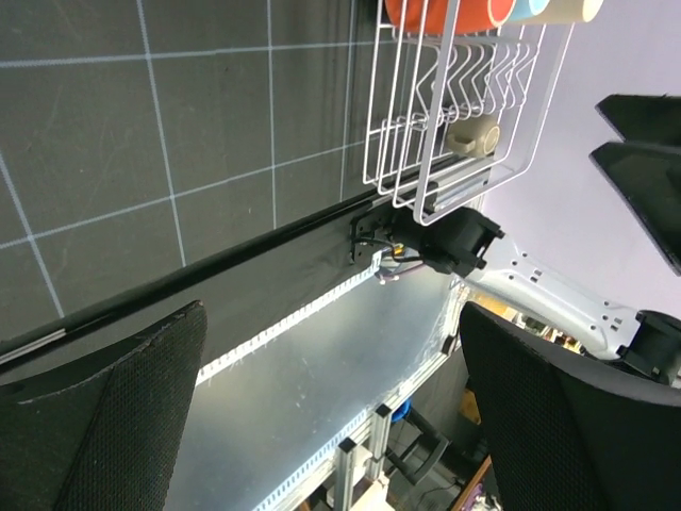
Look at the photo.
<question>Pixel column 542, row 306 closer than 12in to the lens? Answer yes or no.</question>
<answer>no</answer>
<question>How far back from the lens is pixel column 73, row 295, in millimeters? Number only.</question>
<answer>323</answer>
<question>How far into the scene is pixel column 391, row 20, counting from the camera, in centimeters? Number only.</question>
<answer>42</answer>
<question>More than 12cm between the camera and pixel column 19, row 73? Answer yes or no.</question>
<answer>yes</answer>
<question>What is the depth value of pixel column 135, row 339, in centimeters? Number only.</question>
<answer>11</answer>
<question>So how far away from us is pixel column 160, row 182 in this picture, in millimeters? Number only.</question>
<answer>339</answer>
